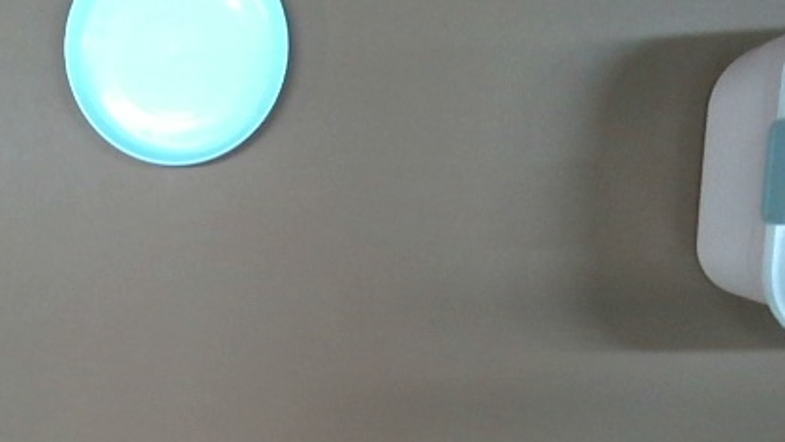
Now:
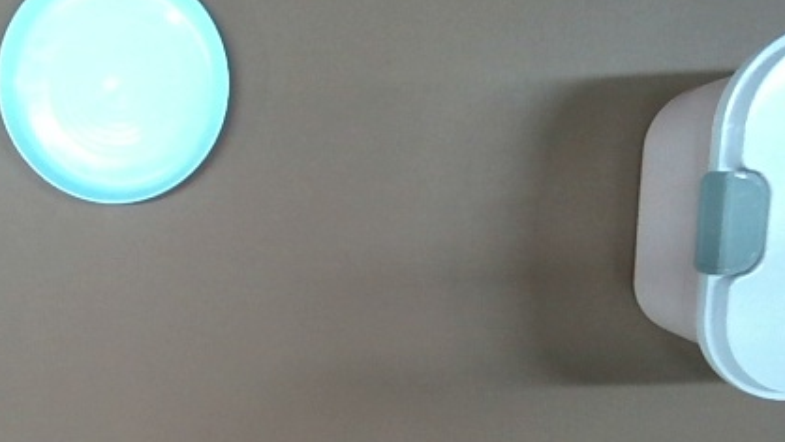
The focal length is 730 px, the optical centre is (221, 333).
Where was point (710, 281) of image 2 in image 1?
[778, 232]
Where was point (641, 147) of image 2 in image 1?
[705, 106]
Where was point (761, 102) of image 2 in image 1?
out of view
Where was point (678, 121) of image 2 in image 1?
[744, 78]
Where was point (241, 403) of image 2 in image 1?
[295, 364]
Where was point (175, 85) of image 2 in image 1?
[235, 50]
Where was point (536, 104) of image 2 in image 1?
[596, 65]
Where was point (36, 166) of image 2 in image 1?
[100, 129]
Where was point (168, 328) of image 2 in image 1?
[224, 289]
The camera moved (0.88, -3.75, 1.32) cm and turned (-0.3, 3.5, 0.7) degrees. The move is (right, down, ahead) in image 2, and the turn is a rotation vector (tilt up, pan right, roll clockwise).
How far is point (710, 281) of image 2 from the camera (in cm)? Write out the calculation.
Match in image 1: (778, 232)
Lens distortion: small
Without the rotation = (778, 232) rotated by (0.3, -3.5, -0.7) degrees = (710, 226)
Disparity in y = 226 - 281 = -55 px
Pixels from centre = 226 - 333 = -107 px
Depth = (focal length * move down - pixels from centre * move ahead) / disparity = (730 * (-3.75) - (-107) * 1.32) / (-55) = (-2737.5 - (-141.24)) / (-55) = -2596.26 / (-55) = 47.2 cm
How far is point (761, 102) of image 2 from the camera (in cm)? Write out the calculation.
Match in image 1: out of view, so can't triangulate
Depth by eye ≈ 43.8 cm
